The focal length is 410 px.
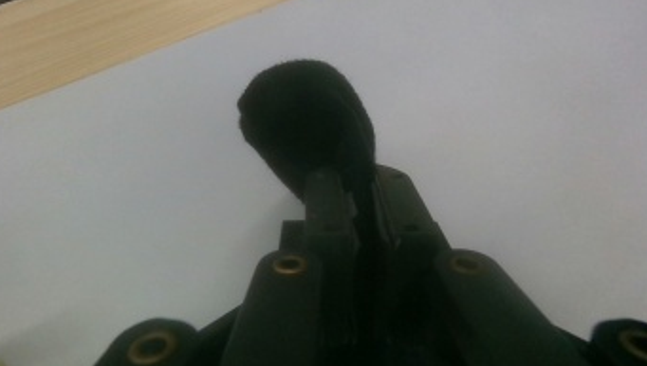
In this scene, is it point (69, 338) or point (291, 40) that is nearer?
point (69, 338)

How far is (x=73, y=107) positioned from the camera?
275 mm

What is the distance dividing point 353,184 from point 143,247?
0.19m

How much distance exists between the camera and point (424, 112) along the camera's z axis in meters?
0.30

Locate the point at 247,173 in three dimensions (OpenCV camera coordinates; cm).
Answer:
(-5.1, -0.6, 27.6)

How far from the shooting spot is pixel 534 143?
30.8 centimetres

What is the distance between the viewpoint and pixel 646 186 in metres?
0.31

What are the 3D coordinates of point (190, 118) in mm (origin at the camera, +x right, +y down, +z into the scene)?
(-92, -45, 282)

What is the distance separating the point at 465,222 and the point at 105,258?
0.23m

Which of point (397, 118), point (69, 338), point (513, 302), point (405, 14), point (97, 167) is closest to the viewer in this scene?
point (513, 302)

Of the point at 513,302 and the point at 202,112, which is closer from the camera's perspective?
the point at 513,302

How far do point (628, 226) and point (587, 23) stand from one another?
0.564ft

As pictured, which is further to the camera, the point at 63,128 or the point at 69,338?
the point at 63,128

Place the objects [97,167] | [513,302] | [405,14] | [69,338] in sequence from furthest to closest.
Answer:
1. [405,14]
2. [97,167]
3. [69,338]
4. [513,302]

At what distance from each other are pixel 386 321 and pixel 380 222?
0.80 inches

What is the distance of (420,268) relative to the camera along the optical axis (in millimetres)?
80

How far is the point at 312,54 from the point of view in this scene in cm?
30.6

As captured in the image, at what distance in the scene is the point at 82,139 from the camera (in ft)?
0.88

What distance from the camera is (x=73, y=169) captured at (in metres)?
0.26

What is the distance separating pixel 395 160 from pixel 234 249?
0.13 meters

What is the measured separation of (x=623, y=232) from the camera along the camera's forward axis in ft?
0.97

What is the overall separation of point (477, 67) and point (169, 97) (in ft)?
0.76

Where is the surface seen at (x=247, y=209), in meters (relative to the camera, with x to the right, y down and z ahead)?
(-0.050, 0.017, 0.270)
